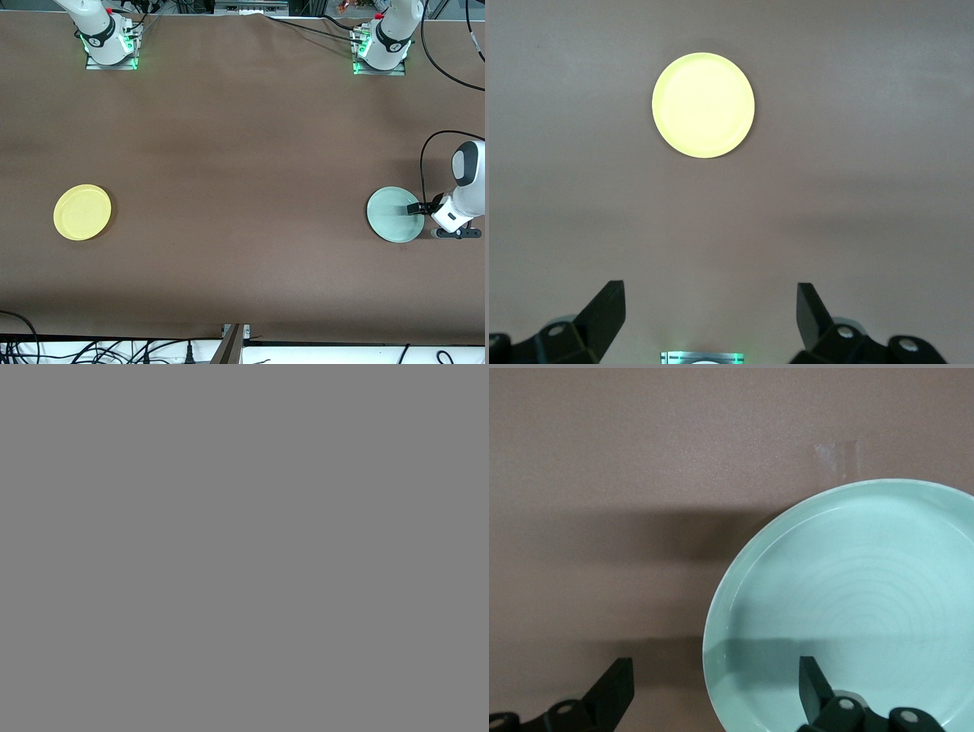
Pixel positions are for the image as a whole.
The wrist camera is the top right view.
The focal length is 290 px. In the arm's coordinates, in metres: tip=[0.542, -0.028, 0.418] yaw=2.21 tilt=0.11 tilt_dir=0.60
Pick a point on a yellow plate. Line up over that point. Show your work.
Yellow plate: at (703, 105)
Spot straight below the gripper: (726, 166)
Gap right in the image ≈ -0.040 m
Gap up in the image ≈ 0.117 m
Image right, in the arm's axes = (cos(yaw), sin(yaw)) = (cos(2.21), sin(2.21)) = (-0.597, 0.803)
Image up, in the arm's axes = (-sin(yaw), cos(yaw)) = (-0.803, -0.597)
Move = gap right × image right + gap up × image up = -0.040 × (-0.597, 0.803) + 0.117 × (-0.803, -0.597) = (-0.070, -0.102) m
Target = tip + move = (0.542, -0.028) + (-0.070, -0.102) = (0.472, -0.130) m
Length of the move = √((-0.070)² + (-0.102)²) = 0.124 m
Lined up before the move (within 0.02 m)? 0.124 ≥ 0.02, so no
